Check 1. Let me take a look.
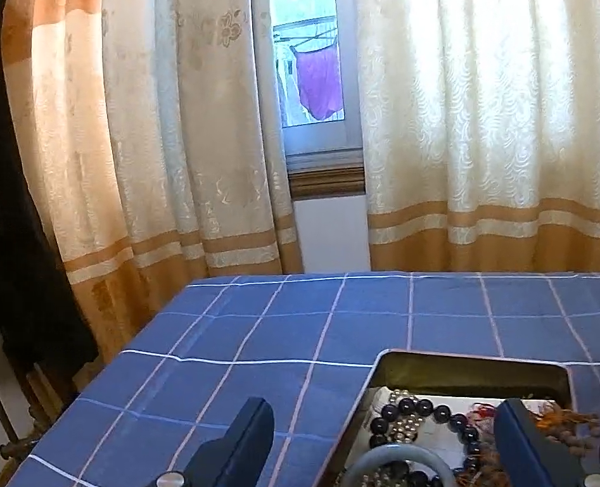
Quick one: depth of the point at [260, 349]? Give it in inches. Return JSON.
{"estimate_in": 15.7}
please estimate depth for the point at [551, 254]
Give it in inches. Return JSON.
{"estimate_in": 30.3}
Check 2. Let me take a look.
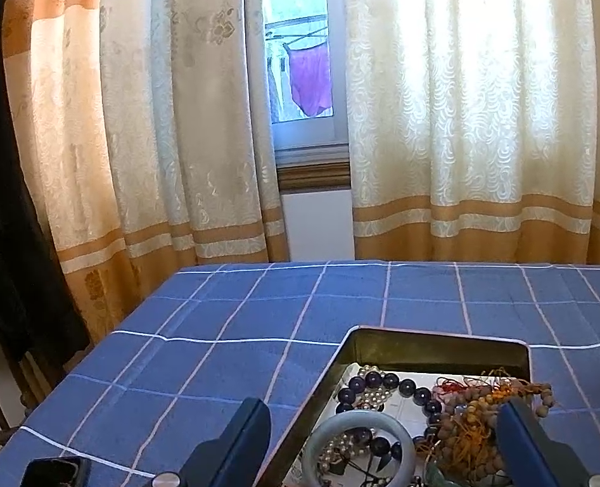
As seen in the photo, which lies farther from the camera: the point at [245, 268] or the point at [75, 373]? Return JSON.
{"estimate": "point at [245, 268]"}
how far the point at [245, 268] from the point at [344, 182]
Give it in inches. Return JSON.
{"estimate_in": 16.5}
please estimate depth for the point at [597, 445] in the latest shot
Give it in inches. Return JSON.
{"estimate_in": 7.4}
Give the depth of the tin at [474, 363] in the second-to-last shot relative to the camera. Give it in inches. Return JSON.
{"estimate_in": 10.3}
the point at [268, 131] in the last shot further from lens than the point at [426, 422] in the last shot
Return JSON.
{"estimate": true}
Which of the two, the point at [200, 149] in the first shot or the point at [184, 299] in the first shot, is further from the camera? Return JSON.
{"estimate": "point at [200, 149] in the first shot"}
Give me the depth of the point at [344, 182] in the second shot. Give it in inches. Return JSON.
{"estimate_in": 36.4}
